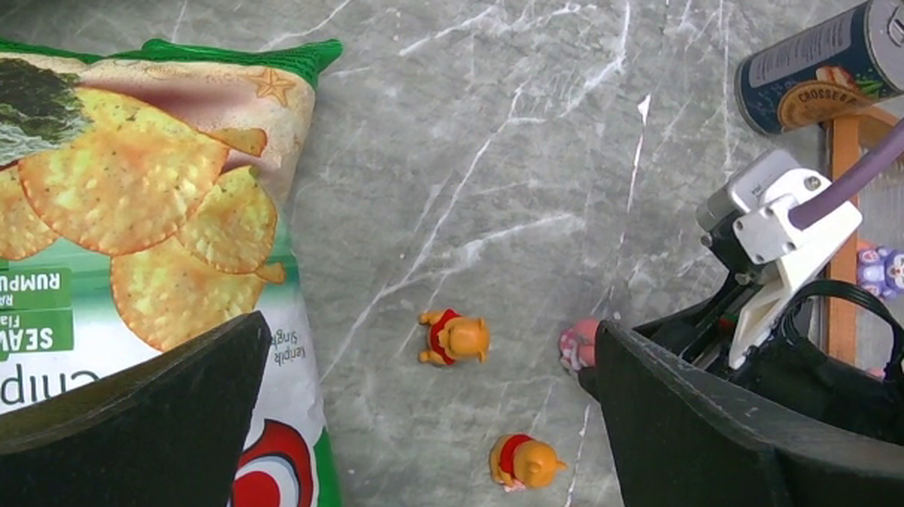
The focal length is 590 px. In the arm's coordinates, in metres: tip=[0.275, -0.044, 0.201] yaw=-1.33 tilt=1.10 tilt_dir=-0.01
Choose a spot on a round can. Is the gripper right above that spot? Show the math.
Round can: at (859, 58)
Spot straight below the gripper: (314, 338)
Offset right in the picture ≈ 0.354 m
Offset up in the picture ≈ 0.199 m
Picture right, in the arm's axes = (cos(yaw), sin(yaw)) = (cos(-1.33), sin(-1.33)) = (0.238, -0.971)
Picture up, in the arm's axes = (-sin(yaw), cos(yaw)) = (0.971, 0.238)
Move = offset right × picture right + offset up × picture up = 0.354 × (0.238, -0.971) + 0.199 × (0.971, 0.238) = (0.277, -0.296) m
New position = tip + move = (0.275, -0.044) + (0.277, -0.296) = (0.552, -0.340) m
Length of the move = √(0.277² + (-0.296)²) = 0.405 m
Lined up (within 0.02 m)? 0.405 ≥ 0.02, so no
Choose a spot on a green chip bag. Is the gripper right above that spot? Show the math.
Green chip bag: at (136, 170)
Spot straight below the gripper: (314, 338)
Offset right in the picture ≈ -0.076 m
Offset up in the picture ≈ 0.059 m
Picture right, in the arm's axes = (cos(yaw), sin(yaw)) = (cos(-1.33), sin(-1.33)) = (0.238, -0.971)
Picture up, in the arm's axes = (-sin(yaw), cos(yaw)) = (0.971, 0.238)
Move = offset right × picture right + offset up × picture up = -0.076 × (0.238, -0.971) + 0.059 × (0.971, 0.238) = (0.039, 0.088) m
New position = tip + move = (0.275, -0.044) + (0.039, 0.088) = (0.314, 0.044) m
Length of the move = √(0.039² + 0.088²) = 0.096 m
Lined up (within 0.02 m)? 0.096 ≥ 0.02, so no
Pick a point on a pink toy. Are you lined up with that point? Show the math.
Pink toy: at (578, 342)
Spot straight below the gripper: (314, 338)
Offset right in the picture ≈ 0.187 m
Offset up in the picture ≈ 0.003 m
Picture right, in the arm's axes = (cos(yaw), sin(yaw)) = (cos(-1.33), sin(-1.33)) = (0.238, -0.971)
Picture up, in the arm's axes = (-sin(yaw), cos(yaw)) = (0.971, 0.238)
Move = offset right × picture right + offset up × picture up = 0.187 × (0.238, -0.971) + 0.003 × (0.971, 0.238) = (0.047, -0.181) m
New position = tip + move = (0.275, -0.044) + (0.047, -0.181) = (0.322, -0.225) m
Length of the move = √(0.047² + (-0.181)²) = 0.187 m
Lined up (within 0.02 m)? 0.187 ≥ 0.02, so no
